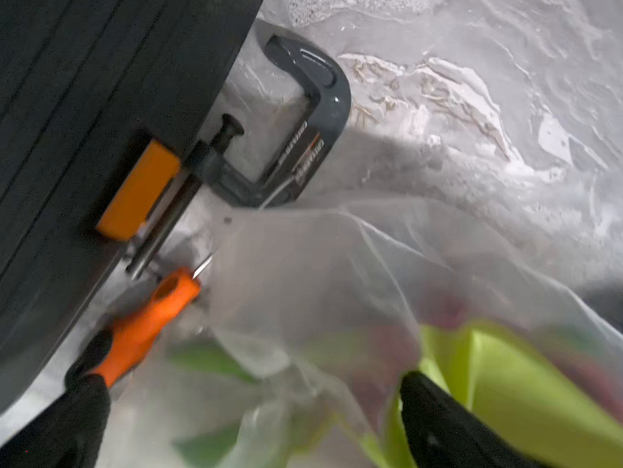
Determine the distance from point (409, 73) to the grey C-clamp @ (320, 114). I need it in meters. Approximately 0.065m.
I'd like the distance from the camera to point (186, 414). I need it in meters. Approximately 0.177m.
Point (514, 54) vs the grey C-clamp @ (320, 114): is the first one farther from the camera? Yes.
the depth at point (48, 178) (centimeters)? Approximately 9.0cm.
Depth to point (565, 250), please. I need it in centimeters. Approximately 24.3cm.
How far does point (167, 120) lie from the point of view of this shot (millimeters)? Approximately 106mm.
